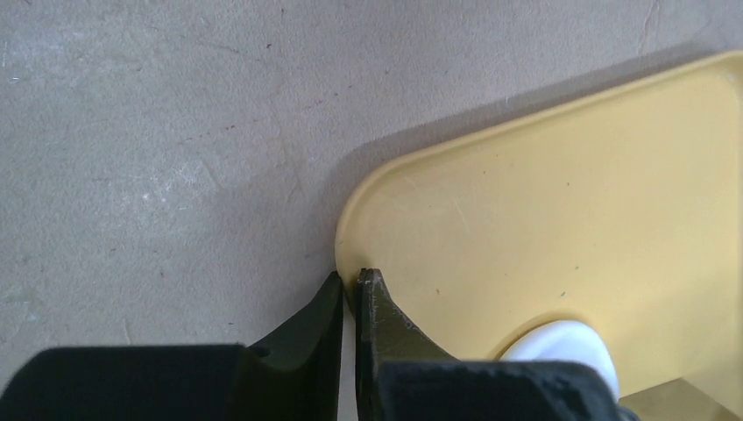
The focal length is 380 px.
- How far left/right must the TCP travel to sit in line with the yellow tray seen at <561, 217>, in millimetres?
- 91 millimetres to the right.
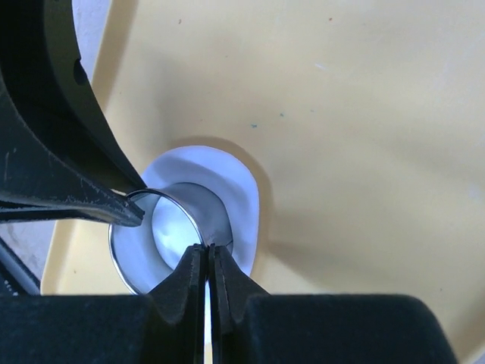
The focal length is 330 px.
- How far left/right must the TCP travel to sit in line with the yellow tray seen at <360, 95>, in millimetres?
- 61 millimetres to the right.
